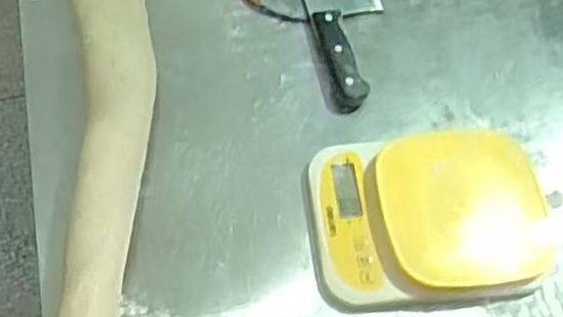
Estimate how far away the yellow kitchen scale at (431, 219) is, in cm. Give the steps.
Opposite edges: (310, 222), (553, 222)
Physical size ~ 21.1 cm
Apparent size = 553 - 310 = 243 px
Focal length ~ 640 px
Depth = focal length * physical size / apparent size = 640 * 21.1 / 243 = 55.6 cm
